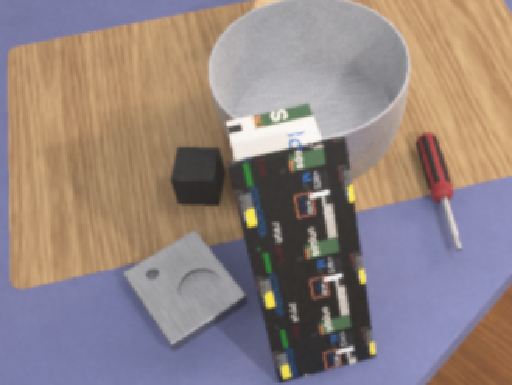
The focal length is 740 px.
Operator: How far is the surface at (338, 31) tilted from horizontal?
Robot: 85°.
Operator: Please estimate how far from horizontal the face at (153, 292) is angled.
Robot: 0°.
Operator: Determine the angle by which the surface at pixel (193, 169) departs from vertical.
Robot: 90°.
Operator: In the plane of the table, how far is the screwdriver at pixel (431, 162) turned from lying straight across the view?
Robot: 85°.
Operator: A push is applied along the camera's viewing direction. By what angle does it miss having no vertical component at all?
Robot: 53°.
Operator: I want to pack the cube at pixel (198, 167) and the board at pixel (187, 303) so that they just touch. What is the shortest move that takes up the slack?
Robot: 3 cm.
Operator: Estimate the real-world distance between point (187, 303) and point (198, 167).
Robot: 10 cm.
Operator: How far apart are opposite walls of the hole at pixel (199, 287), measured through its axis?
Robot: 3 cm.
